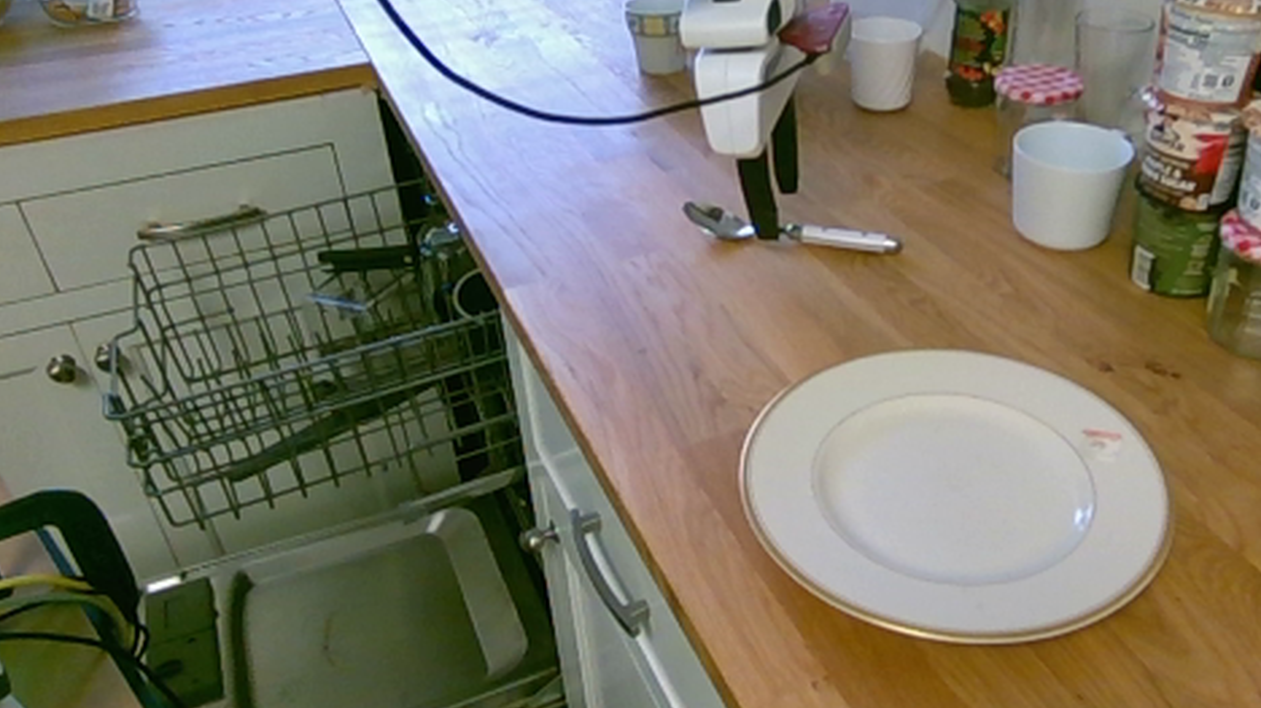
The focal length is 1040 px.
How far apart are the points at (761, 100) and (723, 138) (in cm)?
4.3
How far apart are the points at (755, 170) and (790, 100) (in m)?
0.10
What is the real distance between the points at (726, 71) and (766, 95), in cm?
5.5
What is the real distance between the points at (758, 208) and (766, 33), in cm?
15.6
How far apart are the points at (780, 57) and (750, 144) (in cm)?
10.4
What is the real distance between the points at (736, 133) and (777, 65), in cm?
9.1
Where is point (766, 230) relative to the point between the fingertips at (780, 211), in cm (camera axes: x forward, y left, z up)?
-4.4, 1.1, -1.9
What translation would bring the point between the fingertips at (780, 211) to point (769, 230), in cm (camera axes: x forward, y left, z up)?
-4.5, 0.9, -1.9
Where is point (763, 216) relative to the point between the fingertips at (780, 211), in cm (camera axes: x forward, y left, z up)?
-5.3, 1.3, -0.9
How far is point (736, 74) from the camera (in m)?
0.73
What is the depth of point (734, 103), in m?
0.74
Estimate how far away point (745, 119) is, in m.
0.74
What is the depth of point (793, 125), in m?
0.89
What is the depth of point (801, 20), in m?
0.88
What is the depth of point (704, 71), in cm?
74.0
